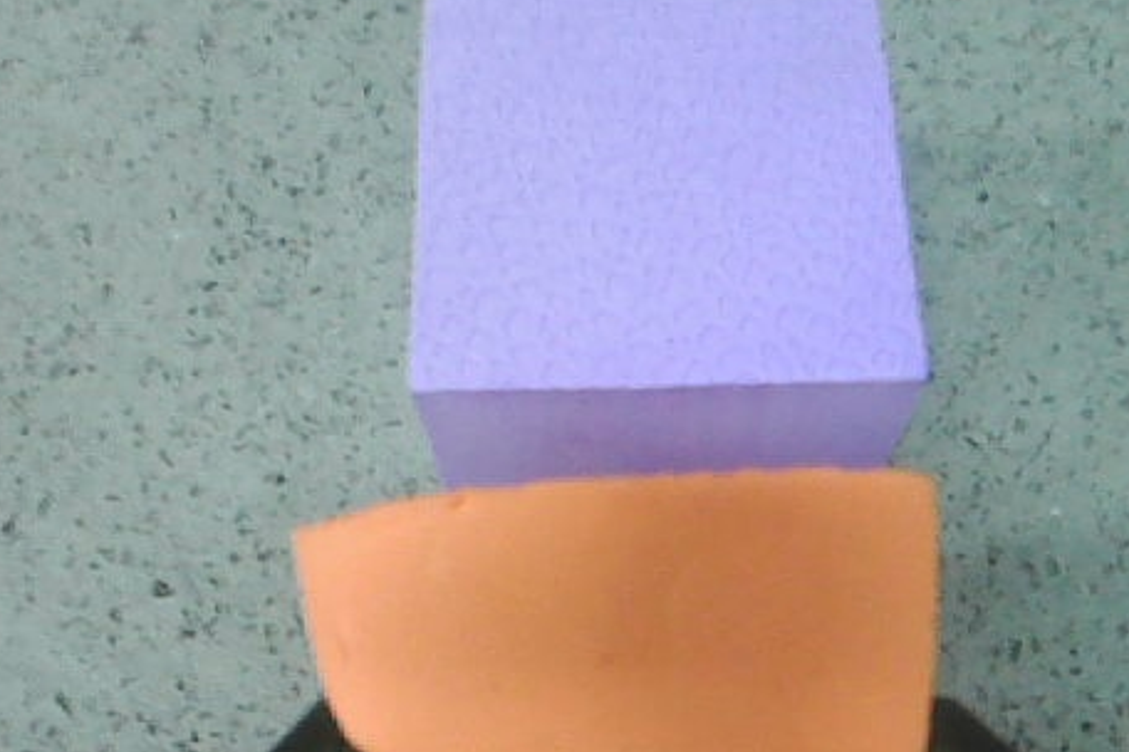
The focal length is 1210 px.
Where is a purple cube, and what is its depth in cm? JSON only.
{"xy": [664, 221], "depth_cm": 14.7}
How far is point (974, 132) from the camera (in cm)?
22.6
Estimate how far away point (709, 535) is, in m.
0.10
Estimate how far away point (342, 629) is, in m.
0.10
